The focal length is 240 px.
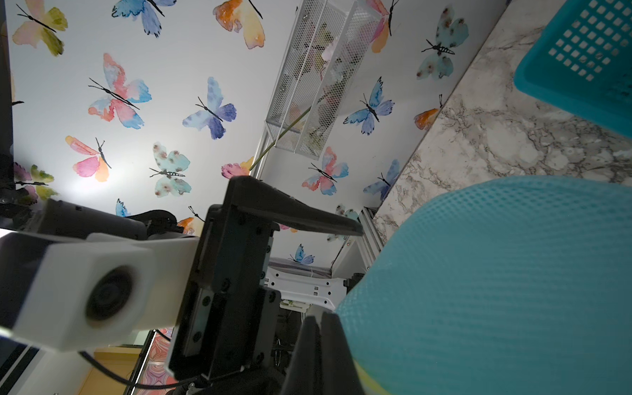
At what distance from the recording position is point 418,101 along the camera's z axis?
0.648 metres

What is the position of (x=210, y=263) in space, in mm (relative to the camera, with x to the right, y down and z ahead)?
(-61, 35, 136)

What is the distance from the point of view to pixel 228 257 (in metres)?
0.142

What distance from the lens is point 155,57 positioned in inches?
20.97

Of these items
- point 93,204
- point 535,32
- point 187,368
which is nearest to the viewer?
point 187,368

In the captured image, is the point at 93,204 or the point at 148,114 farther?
the point at 93,204

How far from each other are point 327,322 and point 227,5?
621 millimetres

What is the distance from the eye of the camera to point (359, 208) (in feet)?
2.675

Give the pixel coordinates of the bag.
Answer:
(505,279)

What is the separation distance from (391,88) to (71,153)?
837 millimetres

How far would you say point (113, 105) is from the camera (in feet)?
1.856

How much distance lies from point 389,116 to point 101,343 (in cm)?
69.3

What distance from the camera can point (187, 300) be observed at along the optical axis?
0.447 feet

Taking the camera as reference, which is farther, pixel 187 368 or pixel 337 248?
pixel 337 248

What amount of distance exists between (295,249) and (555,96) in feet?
2.413

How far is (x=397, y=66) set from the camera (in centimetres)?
59.8

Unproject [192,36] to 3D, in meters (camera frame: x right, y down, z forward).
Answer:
(-0.274, -0.332, 0.522)

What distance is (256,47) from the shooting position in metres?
0.544
